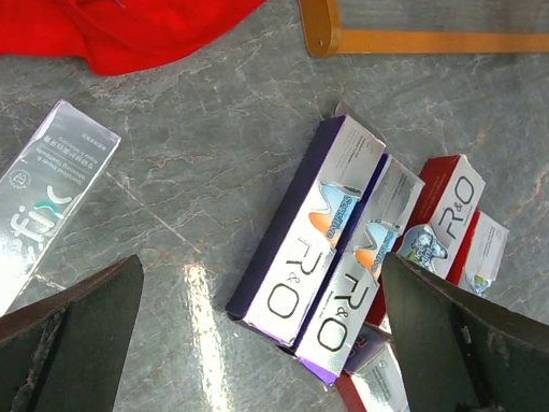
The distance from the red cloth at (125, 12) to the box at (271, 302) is 23 cm.
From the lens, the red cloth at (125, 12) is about 30 cm away.
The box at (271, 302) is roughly 6 cm across.
